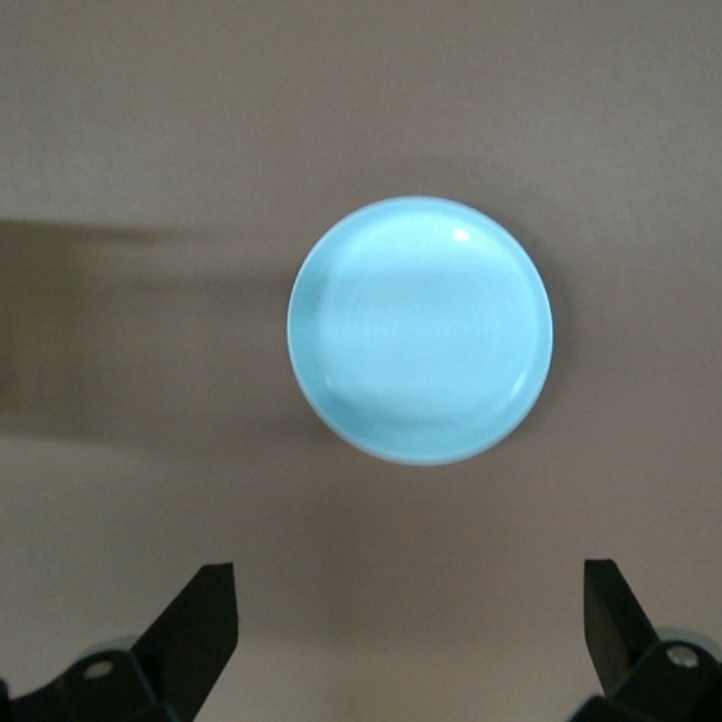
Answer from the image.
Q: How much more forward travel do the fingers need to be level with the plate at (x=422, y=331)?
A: 0.270 m
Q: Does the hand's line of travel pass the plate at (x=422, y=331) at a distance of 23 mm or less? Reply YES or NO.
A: NO
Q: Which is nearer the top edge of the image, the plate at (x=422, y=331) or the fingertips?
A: the plate at (x=422, y=331)
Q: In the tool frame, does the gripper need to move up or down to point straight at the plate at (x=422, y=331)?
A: up
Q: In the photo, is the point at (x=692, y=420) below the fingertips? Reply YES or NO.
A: NO
